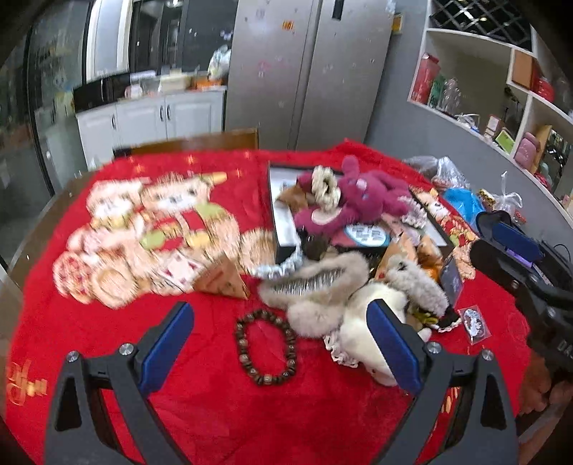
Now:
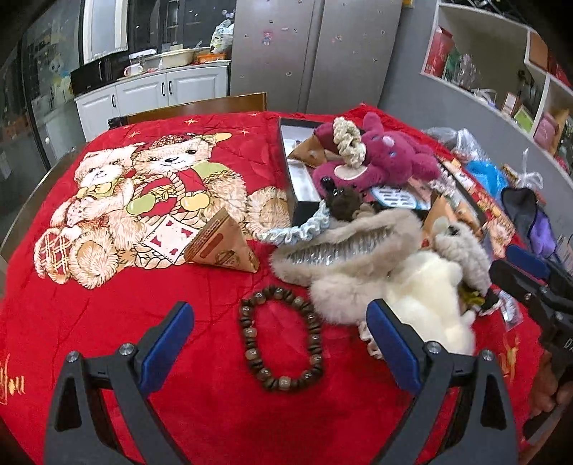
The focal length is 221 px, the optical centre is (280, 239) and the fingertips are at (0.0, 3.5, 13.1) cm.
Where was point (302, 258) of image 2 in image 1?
[281, 289]
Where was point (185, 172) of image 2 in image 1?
[188, 212]
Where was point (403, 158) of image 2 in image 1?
[374, 198]
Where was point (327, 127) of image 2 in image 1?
[308, 176]
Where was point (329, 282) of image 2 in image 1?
[300, 307]
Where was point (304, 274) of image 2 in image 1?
[283, 301]
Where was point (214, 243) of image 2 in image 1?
[215, 277]
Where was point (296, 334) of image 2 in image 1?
[277, 344]
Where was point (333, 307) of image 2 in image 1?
[303, 325]
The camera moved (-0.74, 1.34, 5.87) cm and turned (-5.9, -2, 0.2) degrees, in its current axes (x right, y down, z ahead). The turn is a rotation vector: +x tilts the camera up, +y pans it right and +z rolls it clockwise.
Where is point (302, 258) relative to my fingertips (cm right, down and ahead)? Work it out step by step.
Match in image 1: (281, 289)
Lens distortion: small
With the camera's turn undone = (281, 289) rotated by (5.9, 2, -0.2) degrees = (289, 266)
Shift in x = 289 - 302 = -13 px
Pixels from centre = 289 - 280 = 9 px
Depth = (focal length × move right - pixels from centre × move ahead) / shift = (221 × (-0.74) - 9 × 5.87) / (-13) = (-163.54 - 52.83) / (-13) = -216.37 / (-13) = 16.6 cm
Right of the camera = (x - centre x) × depth / focal length = (302 - 280) × 16.6 / 221 = 1.7 cm
Down from the camera = (y - centre y) × depth / focal length = (258 - 239) × 16.6 / 221 = 1.4 cm
Offset = (right, down, depth) - fingertips = (1.7, 1.4, 16.6) - (0.0, 3.5, 13.1) = (1.7, -2.1, 3.5) cm
Between the fingers? no
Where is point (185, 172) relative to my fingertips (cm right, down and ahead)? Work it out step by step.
Match in image 1: (188, 212)
Lens distortion: too large to triangulate
Depth ≈ 26.1 cm
Right of the camera ≈ -12.6 cm
Down from the camera ≈ -8.9 cm
Offset = (right, down, depth) - fingertips = (-12.6, -8.9, 26.1) - (0.0, 3.5, 13.1) = (-12.6, -12.4, 13.0) cm
Between the fingers? no
